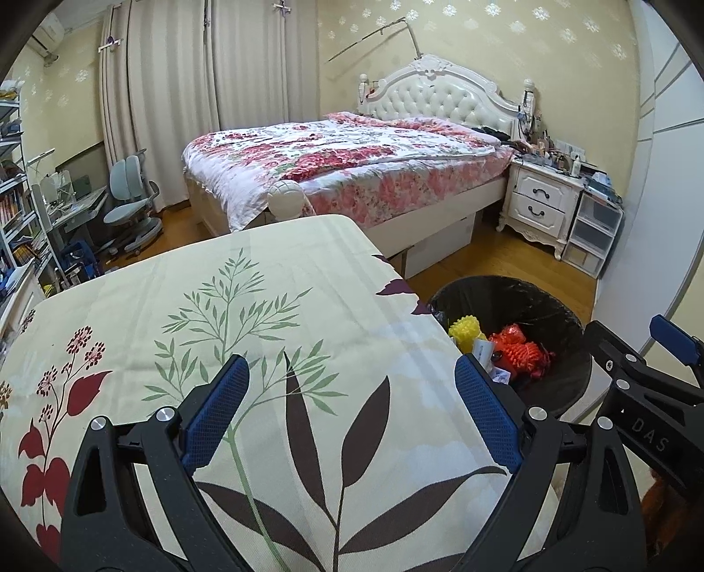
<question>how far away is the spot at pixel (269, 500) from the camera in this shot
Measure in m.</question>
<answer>0.126</answer>
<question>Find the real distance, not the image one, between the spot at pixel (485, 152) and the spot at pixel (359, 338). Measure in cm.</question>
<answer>144.5</answer>
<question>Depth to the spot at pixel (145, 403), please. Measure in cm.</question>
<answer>17.0</answer>
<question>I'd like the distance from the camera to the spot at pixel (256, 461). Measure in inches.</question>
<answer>5.8</answer>
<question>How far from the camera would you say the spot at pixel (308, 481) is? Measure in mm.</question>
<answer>140</answer>
